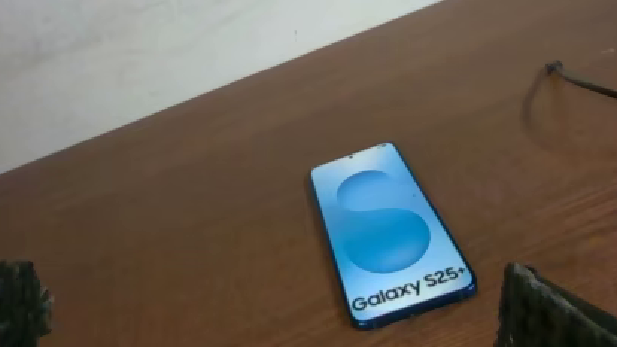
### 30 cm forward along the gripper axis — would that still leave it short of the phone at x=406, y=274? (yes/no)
no

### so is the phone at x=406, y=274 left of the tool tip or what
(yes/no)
no

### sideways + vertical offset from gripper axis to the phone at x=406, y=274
7.6 cm right, then 13.9 cm down

